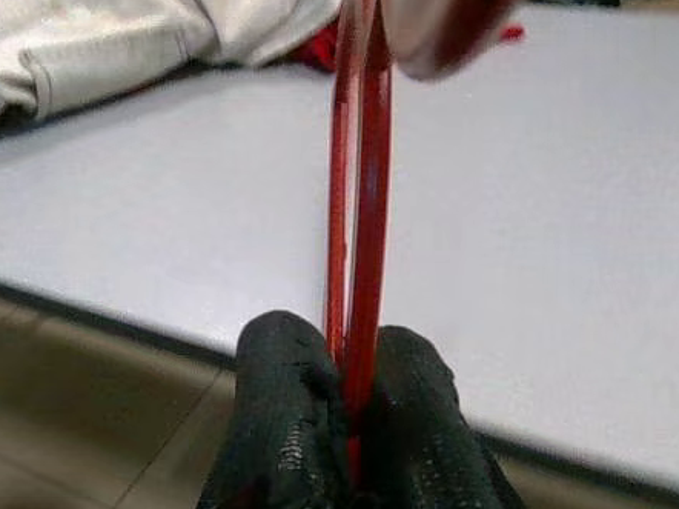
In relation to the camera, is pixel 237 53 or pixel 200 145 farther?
pixel 237 53

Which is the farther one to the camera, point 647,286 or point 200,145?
point 200,145

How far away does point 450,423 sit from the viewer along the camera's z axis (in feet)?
0.227

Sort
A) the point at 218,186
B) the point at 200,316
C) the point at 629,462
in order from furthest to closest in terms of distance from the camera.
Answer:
the point at 218,186 → the point at 200,316 → the point at 629,462

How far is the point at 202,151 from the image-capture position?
0.387 metres

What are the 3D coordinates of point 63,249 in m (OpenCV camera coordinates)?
(-0.133, -0.002, 0.291)

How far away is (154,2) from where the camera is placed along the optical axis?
0.477 meters

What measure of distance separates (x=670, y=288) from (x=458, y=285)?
0.281 feet

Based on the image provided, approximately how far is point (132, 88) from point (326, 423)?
0.478 metres

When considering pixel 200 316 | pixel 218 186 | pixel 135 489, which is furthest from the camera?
pixel 135 489

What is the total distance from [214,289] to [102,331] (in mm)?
50

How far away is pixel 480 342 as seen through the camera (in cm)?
23.5

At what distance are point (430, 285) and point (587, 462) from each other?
96mm

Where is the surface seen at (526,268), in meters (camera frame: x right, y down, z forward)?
(0.081, 0.006, 0.276)

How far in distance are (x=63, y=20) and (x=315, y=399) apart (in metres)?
0.457

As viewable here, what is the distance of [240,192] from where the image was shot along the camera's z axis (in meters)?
0.340

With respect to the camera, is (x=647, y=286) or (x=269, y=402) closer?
(x=269, y=402)

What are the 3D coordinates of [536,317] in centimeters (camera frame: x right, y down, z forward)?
(7.7, 2.5, 24.8)

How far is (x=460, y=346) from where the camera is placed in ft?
0.762

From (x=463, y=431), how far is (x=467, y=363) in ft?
0.523

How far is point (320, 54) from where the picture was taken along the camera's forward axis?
0.534 m

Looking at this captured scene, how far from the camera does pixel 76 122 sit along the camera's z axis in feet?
1.429

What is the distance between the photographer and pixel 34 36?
1.373ft
